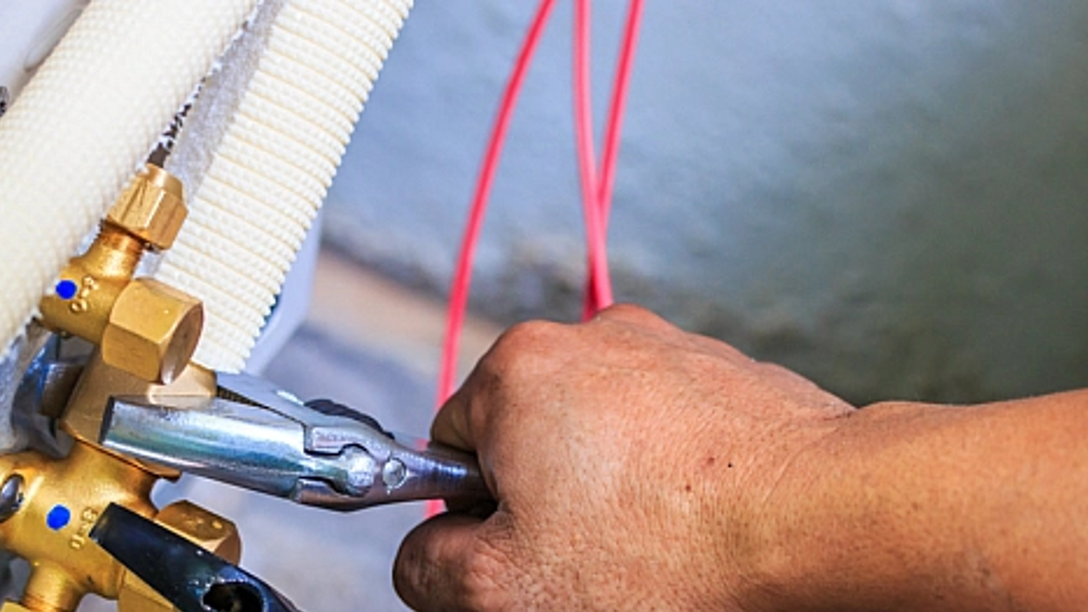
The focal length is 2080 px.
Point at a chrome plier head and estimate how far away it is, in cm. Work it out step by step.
Pixel: (288, 449)
Edges: (106, 416), (484, 487)
Span in the image = √((484 - 106)² + (487 - 416)²) = 385 px
Actual span ≈ 7.8 cm
Depth = focal length × actual span / span in the image = 2080 × 7.8 / 385 = 42.1 cm
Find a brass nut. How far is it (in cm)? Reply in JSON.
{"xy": [150, 601], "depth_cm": 42.3}
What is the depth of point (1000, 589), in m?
0.384
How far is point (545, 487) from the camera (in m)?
0.434
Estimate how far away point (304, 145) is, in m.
0.454
